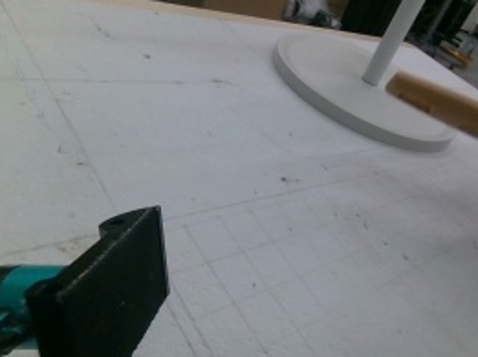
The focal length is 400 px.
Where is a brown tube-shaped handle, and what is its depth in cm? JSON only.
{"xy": [458, 110], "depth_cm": 23.7}
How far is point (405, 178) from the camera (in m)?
0.321
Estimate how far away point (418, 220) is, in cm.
28.2
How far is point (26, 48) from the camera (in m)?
0.256
